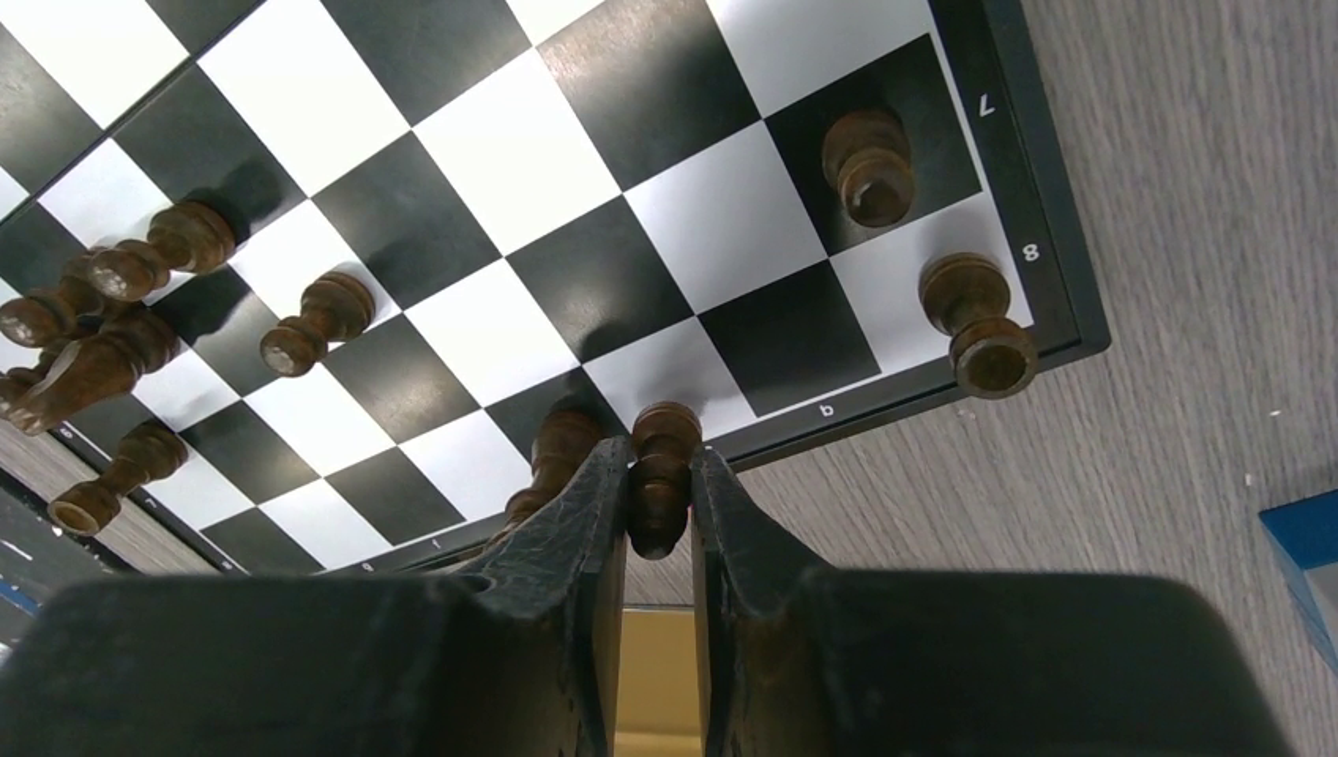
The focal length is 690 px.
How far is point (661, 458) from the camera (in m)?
0.142
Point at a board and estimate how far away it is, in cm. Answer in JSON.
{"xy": [537, 158], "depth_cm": 13.8}
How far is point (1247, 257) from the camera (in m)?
0.146
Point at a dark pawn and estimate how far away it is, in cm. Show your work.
Pixel: (336, 298)
Opposite edges: (274, 370), (360, 284)
Size in pixels = √((360 − 274)² + (370 − 284)²) = 122 px
Real size ≈ 2.8 cm
Depth = focal length × real size ÷ size in pixels = 690 × 2.8 ÷ 122 = 15.8 cm
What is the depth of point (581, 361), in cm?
16.5
